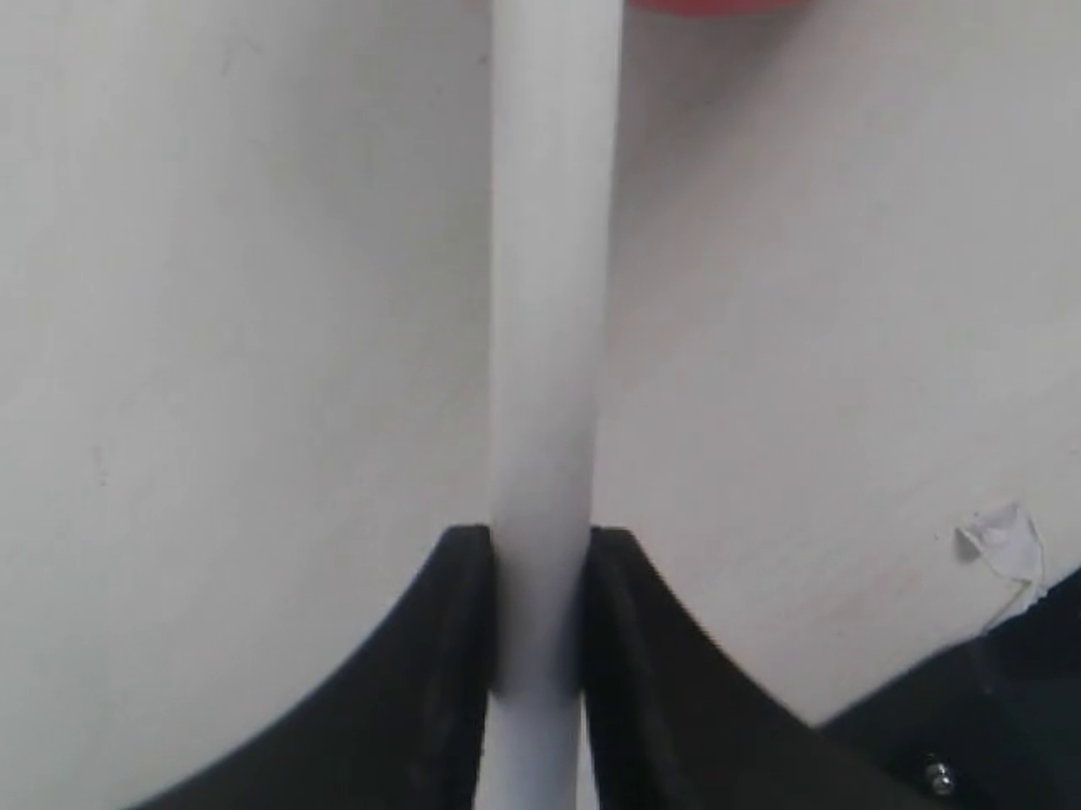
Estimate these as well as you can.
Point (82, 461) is 0.0 centimetres above the table.
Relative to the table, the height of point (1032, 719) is 1.8 centimetres.
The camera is 25.5 centimetres above the table.
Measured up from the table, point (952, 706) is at 1.9 centimetres.
